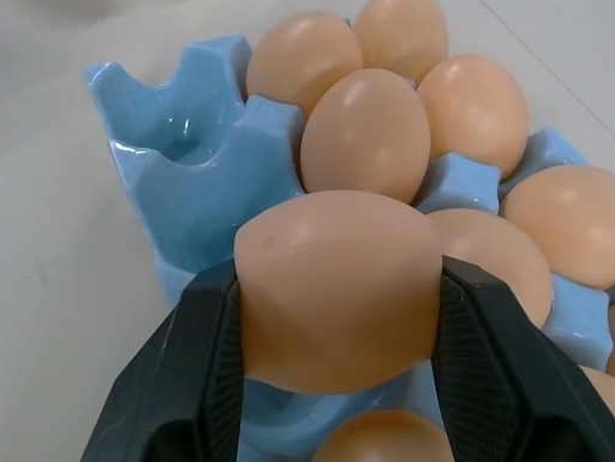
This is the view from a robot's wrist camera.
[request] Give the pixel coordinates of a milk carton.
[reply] Not in frame
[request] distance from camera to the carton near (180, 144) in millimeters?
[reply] ~176 millimetres
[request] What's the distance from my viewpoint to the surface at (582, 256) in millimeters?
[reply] ~131 millimetres
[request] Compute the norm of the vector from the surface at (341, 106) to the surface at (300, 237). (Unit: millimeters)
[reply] ~69 millimetres
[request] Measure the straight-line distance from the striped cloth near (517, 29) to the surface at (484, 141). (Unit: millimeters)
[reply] Striped cloth not found
